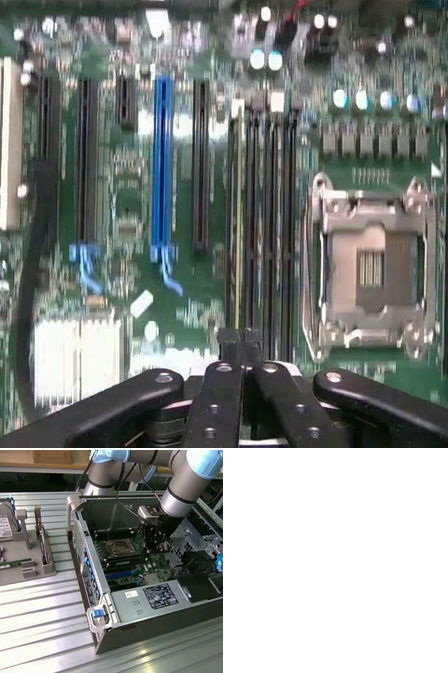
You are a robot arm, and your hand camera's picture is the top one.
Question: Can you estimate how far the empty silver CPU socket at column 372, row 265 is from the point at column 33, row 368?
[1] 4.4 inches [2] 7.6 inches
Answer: 2

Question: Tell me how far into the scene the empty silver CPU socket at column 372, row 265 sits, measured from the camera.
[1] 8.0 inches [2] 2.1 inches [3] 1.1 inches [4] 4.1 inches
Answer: 1

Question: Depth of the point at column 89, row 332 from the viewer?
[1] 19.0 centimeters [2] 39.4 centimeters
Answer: 1

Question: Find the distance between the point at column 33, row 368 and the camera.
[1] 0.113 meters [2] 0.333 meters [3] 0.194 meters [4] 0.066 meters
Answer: 3

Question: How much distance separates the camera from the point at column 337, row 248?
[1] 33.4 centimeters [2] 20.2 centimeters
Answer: 2

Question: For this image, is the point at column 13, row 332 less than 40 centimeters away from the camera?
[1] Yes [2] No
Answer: 1

